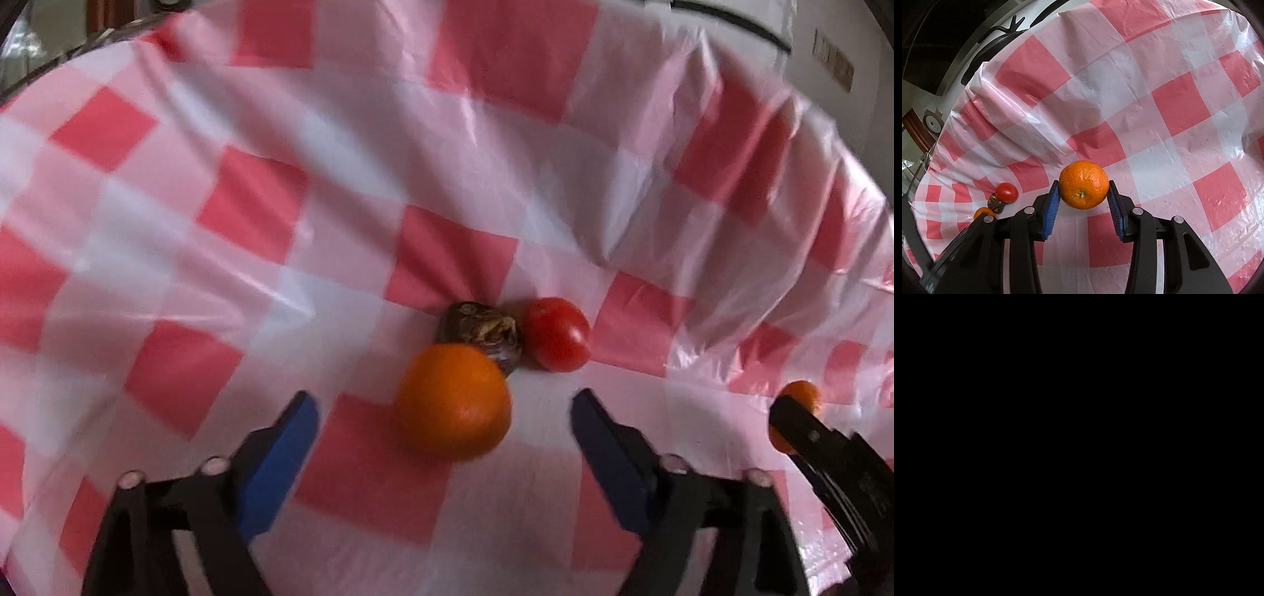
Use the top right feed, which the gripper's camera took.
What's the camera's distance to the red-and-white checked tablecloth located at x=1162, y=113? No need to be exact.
The depth is 13cm.
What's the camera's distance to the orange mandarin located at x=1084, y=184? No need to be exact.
The depth is 10cm.
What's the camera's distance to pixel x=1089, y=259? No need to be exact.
The depth is 10cm.
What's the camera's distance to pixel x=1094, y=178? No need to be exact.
The depth is 10cm.
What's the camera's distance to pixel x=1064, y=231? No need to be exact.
The depth is 13cm.
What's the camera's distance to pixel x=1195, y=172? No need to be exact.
The depth is 11cm.
